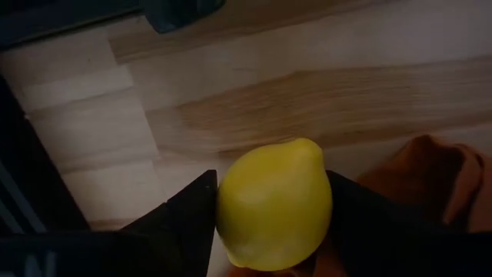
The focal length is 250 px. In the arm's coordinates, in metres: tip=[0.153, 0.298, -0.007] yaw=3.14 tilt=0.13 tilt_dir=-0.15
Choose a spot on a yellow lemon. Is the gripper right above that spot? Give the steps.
Yellow lemon: at (274, 204)
Going straight down, the gripper lands at: (270, 184)
Offset right in the image ≈ 0.002 m
Offset up in the image ≈ 0.007 m, after correcting for the viewing angle (in raw pixels, the point is below the landing spot)
Image right, in the arm's axes = (cos(yaw), sin(yaw)) = (cos(3.14), sin(3.14)) = (-1.000, 0.002)
Image up, in the arm's axes = (-sin(yaw), cos(yaw)) = (-0.002, -1.000)
Move = offset right × image right + offset up × image up = 0.002 × (-1.000, 0.002) + 0.007 × (-0.002, -1.000) = (-0.002, -0.007) m
Goal = tip + move = (0.153, 0.298) + (-0.002, -0.007) = (0.151, 0.291) m
Length of the move = √((-0.002)² + (-0.007)²) = 0.007 m
Lined up (within 0.02 m)? 0.007 < 0.02, so yes
